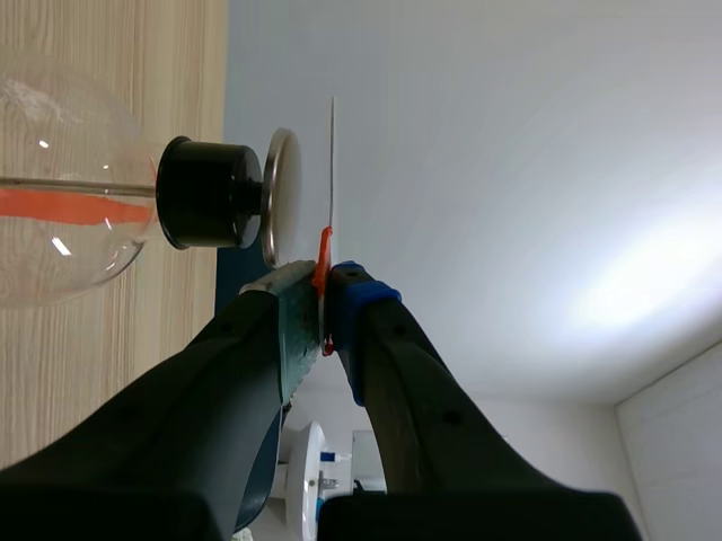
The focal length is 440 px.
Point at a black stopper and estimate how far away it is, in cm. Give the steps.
Pixel: (209, 197)
Opposite edges: (208, 143), (208, 246)
Span in pixels = 246 − 143 = 103 px
Physical span ≈ 3.6 cm
Distance = focal length × physical span / span in pixels = 440 × 3.6 / 103 = 15.4 cm
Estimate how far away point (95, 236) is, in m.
0.15
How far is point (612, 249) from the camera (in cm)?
143.0
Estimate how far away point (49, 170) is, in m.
0.14
